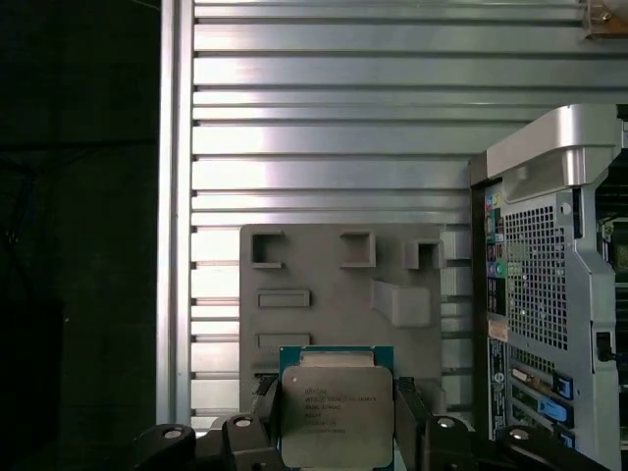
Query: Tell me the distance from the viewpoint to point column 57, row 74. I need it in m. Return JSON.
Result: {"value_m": 1.272}
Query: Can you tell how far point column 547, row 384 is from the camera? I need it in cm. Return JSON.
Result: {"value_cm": 31.8}
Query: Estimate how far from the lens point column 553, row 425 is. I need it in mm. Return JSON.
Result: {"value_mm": 300}
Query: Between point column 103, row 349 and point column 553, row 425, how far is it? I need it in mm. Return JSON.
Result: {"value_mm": 1286}
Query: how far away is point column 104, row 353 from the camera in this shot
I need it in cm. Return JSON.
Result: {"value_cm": 123.4}
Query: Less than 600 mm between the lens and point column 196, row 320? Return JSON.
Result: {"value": true}
